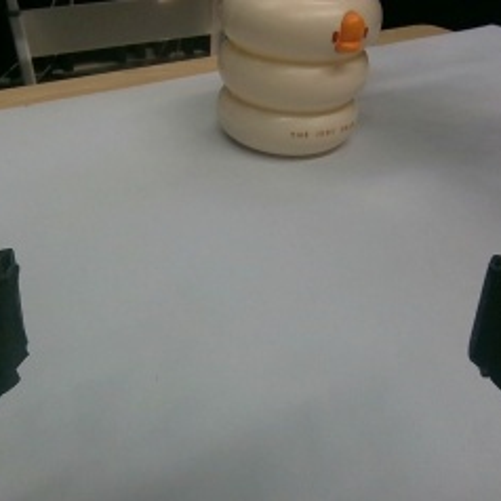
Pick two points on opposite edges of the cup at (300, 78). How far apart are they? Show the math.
Real size ~ 9.3 cm
Endpoints: (222, 78), (365, 78)
Size in pixels = 365 - 222 = 143 px
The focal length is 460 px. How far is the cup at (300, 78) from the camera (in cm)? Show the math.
Depth = focal length * real size / size in pixels = 460 * 9.3 / 143 = 29.9 cm
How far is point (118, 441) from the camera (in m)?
0.17
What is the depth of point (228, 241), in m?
0.25
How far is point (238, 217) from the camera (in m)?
0.27
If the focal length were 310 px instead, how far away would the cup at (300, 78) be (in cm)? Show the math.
Depth = focal length * real size / size in pixels = 310 * 9.3 / 143 = 20.2 cm
